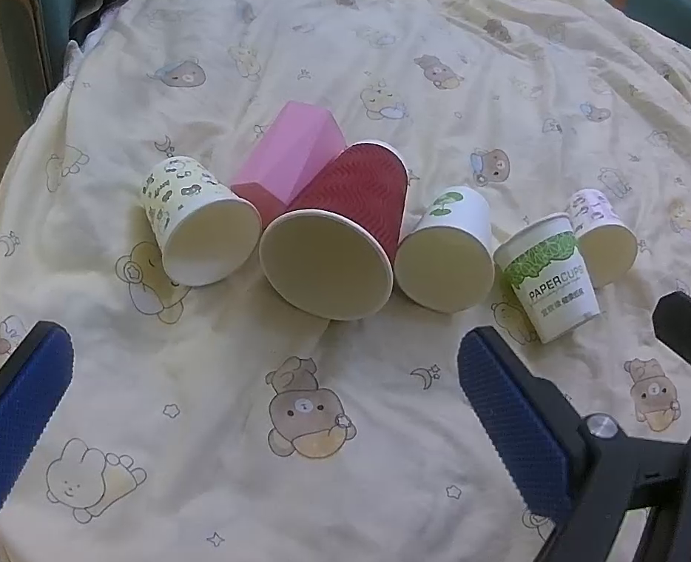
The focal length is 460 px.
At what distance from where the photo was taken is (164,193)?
0.890 ft

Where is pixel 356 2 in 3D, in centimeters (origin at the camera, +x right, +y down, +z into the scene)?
(3.5, -45.5, 65.8)

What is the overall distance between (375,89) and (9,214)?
398mm

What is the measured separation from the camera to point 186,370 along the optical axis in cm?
26.5

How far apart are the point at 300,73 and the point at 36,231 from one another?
34.2cm

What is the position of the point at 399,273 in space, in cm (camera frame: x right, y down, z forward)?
(3.8, -0.5, 32.3)

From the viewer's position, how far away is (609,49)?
0.68m

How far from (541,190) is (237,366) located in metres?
0.34

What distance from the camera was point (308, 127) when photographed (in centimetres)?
34.1

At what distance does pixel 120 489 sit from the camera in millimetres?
198

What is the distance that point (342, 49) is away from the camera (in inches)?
20.59

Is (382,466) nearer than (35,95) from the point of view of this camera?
Yes

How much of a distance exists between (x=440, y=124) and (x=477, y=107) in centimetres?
7.2

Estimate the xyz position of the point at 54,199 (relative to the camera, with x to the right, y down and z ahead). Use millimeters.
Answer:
(-200, -51, 265)

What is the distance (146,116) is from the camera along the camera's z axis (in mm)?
336

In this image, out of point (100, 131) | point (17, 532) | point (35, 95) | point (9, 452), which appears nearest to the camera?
point (9, 452)

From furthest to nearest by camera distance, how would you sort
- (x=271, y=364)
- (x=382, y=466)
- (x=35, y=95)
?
(x=35, y=95) → (x=271, y=364) → (x=382, y=466)

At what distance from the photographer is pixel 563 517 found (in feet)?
0.22

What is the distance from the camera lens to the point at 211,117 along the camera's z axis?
0.38 meters

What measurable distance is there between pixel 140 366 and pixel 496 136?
1.382 ft

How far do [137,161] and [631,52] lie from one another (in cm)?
87.7

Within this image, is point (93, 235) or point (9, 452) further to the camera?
point (93, 235)
